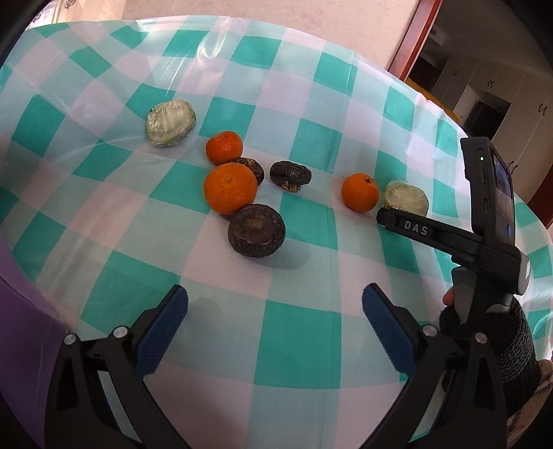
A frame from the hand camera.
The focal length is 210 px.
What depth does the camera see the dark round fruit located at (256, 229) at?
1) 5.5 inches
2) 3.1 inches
1) 5.5 inches
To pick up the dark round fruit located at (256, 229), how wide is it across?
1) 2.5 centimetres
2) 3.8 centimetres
2) 3.8 centimetres
